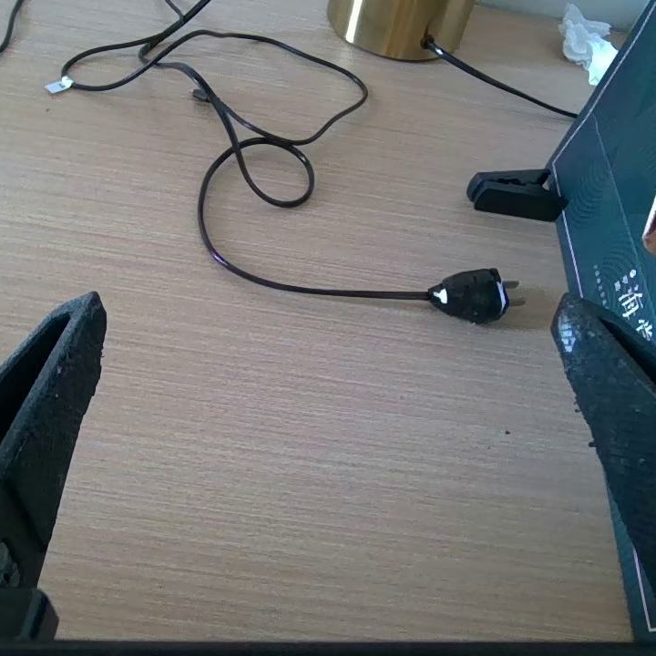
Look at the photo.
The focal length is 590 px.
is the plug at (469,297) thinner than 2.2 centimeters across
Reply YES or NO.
NO

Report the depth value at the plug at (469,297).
~14.4 inches

